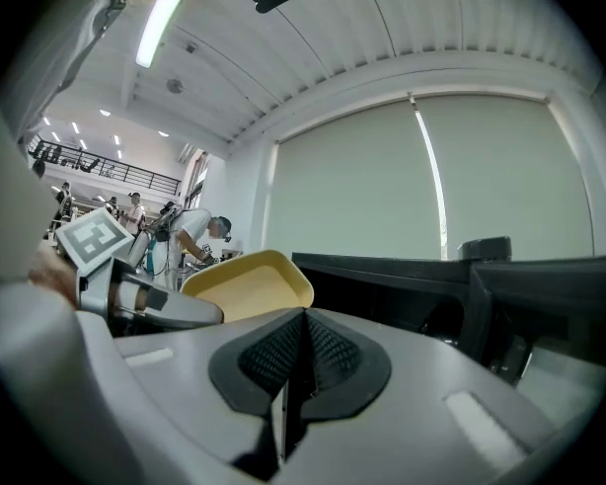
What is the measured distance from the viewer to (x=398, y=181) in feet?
3.19

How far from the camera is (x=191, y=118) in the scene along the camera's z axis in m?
1.57

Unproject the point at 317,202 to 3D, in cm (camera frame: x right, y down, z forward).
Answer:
(13.7, -38.7, 138.7)

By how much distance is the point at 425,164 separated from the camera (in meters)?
0.84

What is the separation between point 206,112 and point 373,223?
2678 mm

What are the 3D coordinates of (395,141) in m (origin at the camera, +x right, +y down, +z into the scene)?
(0.777, -0.840, 0.979)

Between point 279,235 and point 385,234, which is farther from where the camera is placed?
point 279,235

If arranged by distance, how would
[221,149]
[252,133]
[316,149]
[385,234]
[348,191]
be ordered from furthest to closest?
[221,149] → [252,133] → [316,149] → [348,191] → [385,234]

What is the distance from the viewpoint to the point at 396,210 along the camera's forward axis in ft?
3.21

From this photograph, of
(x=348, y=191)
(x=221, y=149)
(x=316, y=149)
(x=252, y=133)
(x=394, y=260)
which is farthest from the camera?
(x=221, y=149)

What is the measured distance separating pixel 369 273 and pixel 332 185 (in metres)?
1.27

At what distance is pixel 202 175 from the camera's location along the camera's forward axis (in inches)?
165.93

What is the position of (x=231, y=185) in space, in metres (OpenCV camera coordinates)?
(-1.111, -0.879, 2.087)

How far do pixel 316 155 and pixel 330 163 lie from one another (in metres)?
0.22

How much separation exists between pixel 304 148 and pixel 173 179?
289.08 inches

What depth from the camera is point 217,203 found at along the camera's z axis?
7.614 ft

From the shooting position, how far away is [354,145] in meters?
1.20

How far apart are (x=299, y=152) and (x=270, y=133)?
575 millimetres

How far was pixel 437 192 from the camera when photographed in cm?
80.1

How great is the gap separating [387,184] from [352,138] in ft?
1.97

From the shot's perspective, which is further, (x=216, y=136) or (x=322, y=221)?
(x=216, y=136)

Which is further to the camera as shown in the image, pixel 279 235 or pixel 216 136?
pixel 216 136

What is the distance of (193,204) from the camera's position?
173.03 inches
